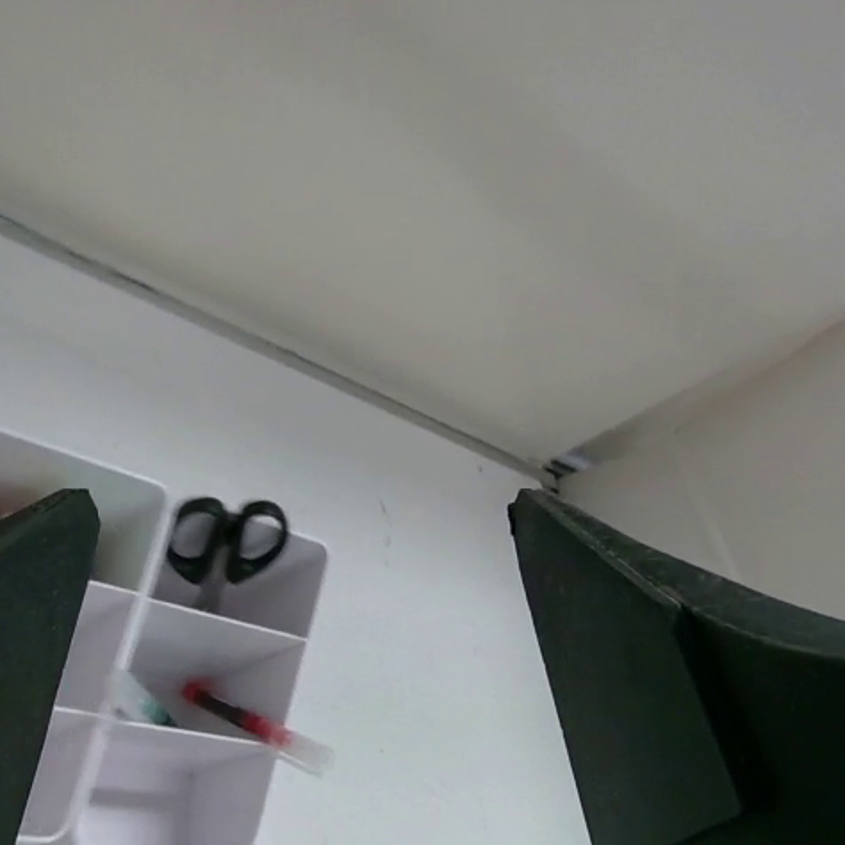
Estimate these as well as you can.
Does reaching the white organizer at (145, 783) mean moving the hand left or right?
Left.
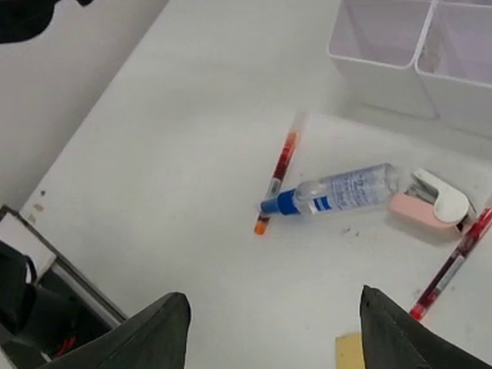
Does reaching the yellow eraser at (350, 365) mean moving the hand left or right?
Right.
